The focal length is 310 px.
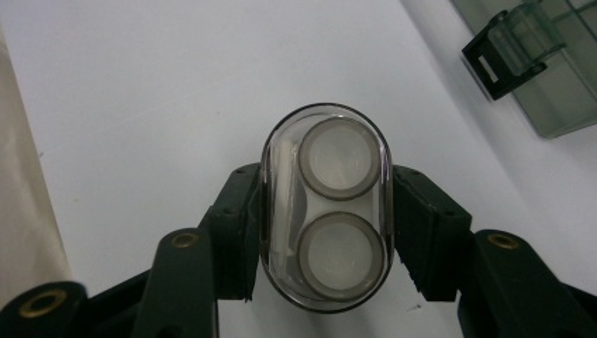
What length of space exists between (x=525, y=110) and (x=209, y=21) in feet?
0.486

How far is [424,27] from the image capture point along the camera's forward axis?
14.2 centimetres

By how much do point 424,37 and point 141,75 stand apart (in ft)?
0.434

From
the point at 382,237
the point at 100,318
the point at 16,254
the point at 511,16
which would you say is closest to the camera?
the point at 100,318

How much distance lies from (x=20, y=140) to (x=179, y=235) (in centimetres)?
13.1

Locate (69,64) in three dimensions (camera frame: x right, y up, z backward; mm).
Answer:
(-108, 49, -143)

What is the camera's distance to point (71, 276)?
125 mm

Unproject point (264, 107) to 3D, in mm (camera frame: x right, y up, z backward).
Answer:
(-15, 27, -136)

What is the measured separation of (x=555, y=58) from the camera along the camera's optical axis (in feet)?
0.340

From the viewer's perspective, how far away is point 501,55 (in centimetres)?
11.6

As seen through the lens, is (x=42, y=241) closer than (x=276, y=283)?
No

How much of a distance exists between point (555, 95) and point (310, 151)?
0.100 meters

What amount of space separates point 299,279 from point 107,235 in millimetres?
93

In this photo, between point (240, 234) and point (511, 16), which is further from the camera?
point (511, 16)

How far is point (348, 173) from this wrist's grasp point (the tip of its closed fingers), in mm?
32

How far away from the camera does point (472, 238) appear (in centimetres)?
6.6

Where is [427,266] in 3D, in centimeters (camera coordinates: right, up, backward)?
(3.0, -2.3, -7.0)

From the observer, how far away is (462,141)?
0.430 ft

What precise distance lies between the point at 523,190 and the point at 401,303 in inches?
2.71

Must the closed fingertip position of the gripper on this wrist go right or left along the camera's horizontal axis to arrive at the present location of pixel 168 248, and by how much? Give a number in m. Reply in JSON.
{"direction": "left", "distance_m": 0.035}

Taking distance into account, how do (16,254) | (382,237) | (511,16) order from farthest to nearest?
(16,254)
(511,16)
(382,237)

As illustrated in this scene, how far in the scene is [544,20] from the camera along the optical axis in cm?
10.2

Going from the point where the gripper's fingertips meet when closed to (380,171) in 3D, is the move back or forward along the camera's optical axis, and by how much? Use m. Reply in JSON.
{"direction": "back", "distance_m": 0.030}

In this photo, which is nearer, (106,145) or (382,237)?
(382,237)

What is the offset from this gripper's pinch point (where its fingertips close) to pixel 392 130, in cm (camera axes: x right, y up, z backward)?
(3.2, 2.3, -2.0)

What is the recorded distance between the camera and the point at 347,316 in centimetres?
11.8

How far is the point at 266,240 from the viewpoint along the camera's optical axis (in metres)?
0.084
